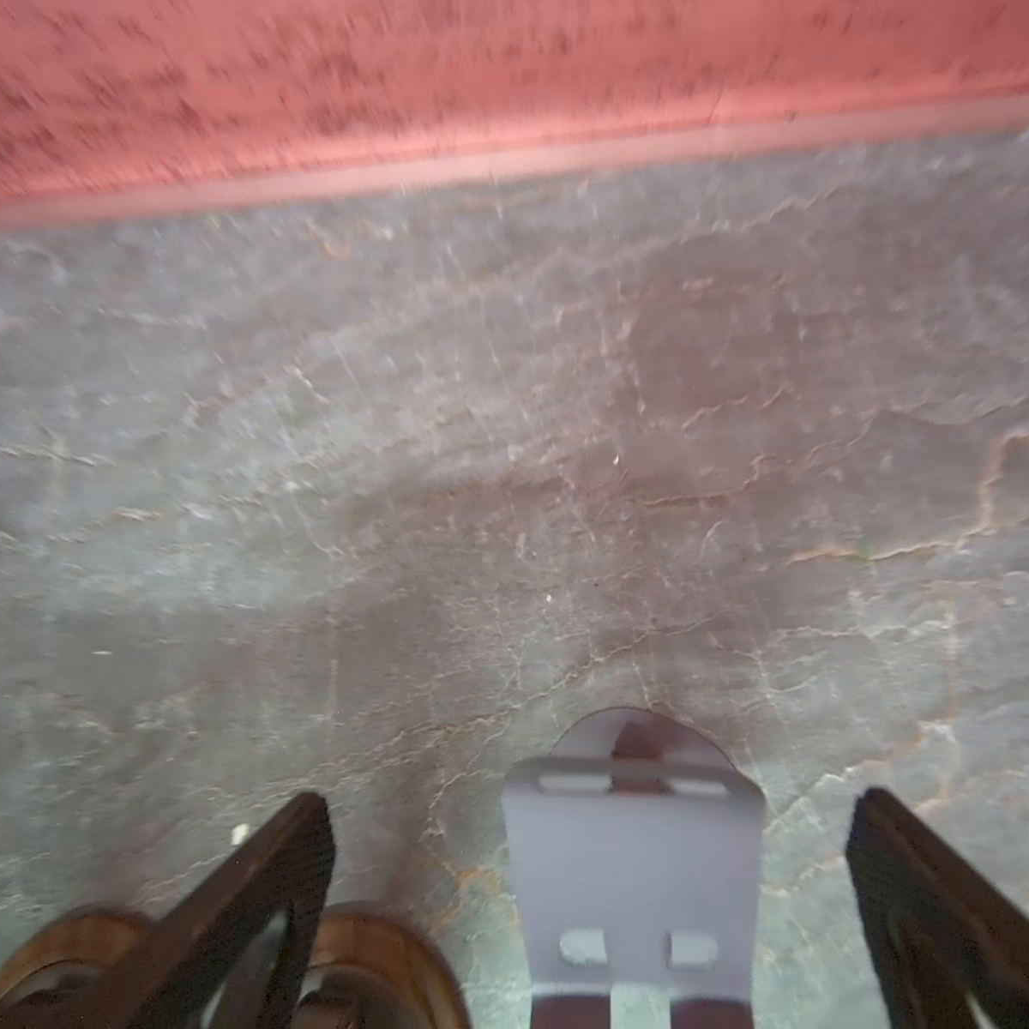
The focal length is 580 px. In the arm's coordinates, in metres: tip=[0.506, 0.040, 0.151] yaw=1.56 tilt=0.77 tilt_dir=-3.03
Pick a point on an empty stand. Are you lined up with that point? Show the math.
Empty stand: at (632, 890)
Going straight down, the gripper lands at: (593, 793)
Gap right in the picture ≈ 0.007 m
Gap up in the picture ≈ -0.023 m
Picture right, in the arm's axes = (cos(yaw), sin(yaw)) = (cos(1.56), sin(1.56)) = (0.011, 1.000)
Picture up, in the arm's axes = (-sin(yaw), cos(yaw)) = (-1.000, 0.011)
Move = gap right × picture right + gap up × picture up = 0.007 × (0.011, 1.000) + (-0.023) × (-1.000, 0.011) = (0.023, 0.007) m
Goal = tip + move = (0.506, 0.040) + (0.023, 0.007) = (0.529, 0.047) m
Length of the move = √(0.023² + 0.007²) = 0.024 m
Lined up (within 0.02 m)? 0.024 ≥ 0.02, so no
